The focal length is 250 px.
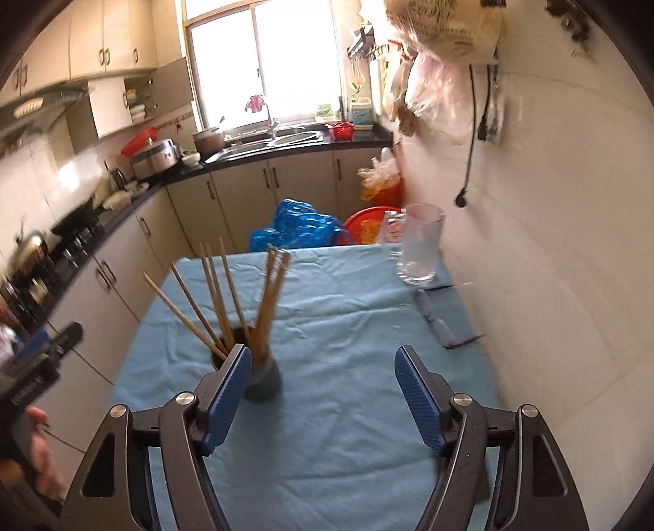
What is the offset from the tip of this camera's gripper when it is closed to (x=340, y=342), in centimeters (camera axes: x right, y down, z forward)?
(2.9, 6.5, 28.6)

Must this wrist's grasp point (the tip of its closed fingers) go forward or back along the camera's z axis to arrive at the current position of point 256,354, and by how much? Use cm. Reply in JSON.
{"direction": "forward", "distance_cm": 17.8}

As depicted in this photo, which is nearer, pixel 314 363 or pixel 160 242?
pixel 314 363

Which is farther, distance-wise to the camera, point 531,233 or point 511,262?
point 511,262

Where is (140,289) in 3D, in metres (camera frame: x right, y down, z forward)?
(-0.993, 0.038, 1.109)

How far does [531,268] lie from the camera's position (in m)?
0.36

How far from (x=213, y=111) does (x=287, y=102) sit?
0.60m

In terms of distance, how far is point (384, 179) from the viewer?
1.10 metres

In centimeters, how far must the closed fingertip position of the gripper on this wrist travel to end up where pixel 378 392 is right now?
26.2

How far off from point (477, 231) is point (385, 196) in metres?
0.69

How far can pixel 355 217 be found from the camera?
942 millimetres

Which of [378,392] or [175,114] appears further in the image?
[175,114]

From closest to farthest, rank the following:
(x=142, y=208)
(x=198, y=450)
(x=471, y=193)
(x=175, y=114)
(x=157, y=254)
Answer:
(x=198, y=450) → (x=471, y=193) → (x=142, y=208) → (x=157, y=254) → (x=175, y=114)

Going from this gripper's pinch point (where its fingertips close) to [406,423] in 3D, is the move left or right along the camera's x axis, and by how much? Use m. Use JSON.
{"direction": "right", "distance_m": 0.117}

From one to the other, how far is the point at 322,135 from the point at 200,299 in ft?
4.28

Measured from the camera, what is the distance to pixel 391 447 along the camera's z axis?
278mm

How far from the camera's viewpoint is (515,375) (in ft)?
1.31

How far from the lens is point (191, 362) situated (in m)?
0.40

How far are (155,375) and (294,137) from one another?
5.048ft

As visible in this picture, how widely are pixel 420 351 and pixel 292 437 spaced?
0.24 m

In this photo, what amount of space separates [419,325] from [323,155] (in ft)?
3.80

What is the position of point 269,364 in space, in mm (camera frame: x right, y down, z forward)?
(-67, 104, 304)

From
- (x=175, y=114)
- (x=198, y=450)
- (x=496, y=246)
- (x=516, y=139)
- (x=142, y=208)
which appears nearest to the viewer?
(x=198, y=450)

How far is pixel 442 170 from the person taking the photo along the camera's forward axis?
0.69 metres

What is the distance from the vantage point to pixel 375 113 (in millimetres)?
1410

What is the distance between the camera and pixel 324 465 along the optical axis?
26.9 cm

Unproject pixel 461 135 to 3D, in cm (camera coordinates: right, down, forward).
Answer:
(32.6, -34.5, 45.1)
